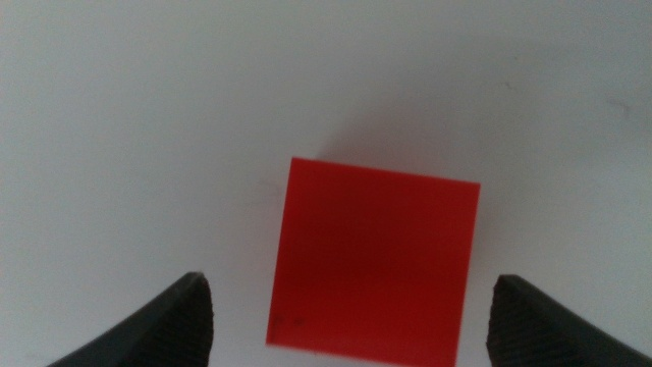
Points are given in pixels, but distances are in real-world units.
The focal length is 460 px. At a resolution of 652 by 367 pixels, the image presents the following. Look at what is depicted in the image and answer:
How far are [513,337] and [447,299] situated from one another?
3.4 centimetres

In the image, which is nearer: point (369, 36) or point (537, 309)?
point (537, 309)

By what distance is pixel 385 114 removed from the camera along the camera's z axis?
17.2 cm

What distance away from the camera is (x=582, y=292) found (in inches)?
6.66

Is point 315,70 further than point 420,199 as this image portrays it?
Yes

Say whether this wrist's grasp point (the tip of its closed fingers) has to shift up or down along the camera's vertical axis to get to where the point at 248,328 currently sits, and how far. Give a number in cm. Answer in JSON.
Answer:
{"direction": "down", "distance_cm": 2.5}

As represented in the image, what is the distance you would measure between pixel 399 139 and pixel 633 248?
93mm

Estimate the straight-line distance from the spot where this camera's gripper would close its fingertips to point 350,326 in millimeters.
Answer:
24

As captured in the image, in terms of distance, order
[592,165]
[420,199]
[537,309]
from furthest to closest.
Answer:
[592,165]
[420,199]
[537,309]

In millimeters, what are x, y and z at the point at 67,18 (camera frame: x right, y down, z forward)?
(-99, -63, 178)

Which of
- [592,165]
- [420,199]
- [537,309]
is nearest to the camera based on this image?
[537,309]

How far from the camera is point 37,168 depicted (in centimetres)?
17.9

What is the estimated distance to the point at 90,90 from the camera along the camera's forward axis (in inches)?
7.00

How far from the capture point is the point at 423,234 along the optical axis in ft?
0.46

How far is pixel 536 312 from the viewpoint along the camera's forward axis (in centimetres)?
9.5

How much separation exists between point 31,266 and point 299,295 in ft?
0.37

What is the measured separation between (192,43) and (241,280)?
93 mm

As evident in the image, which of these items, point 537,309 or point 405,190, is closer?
point 537,309

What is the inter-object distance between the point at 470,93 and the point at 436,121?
1.6 cm

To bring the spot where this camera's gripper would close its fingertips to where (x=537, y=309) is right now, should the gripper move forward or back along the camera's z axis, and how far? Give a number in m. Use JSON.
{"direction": "back", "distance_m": 0.022}

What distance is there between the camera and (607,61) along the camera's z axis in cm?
16.8

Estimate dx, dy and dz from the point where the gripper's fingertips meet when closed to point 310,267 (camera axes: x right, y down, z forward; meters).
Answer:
(-0.011, -0.006, 0.022)

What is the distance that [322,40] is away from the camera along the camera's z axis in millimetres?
174

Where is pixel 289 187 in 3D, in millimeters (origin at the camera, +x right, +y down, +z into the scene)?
(-11, 1, 142)

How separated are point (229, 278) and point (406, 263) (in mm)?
74

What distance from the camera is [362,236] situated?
14.0cm

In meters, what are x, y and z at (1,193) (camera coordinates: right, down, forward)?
(-0.127, 0.004, 0.180)
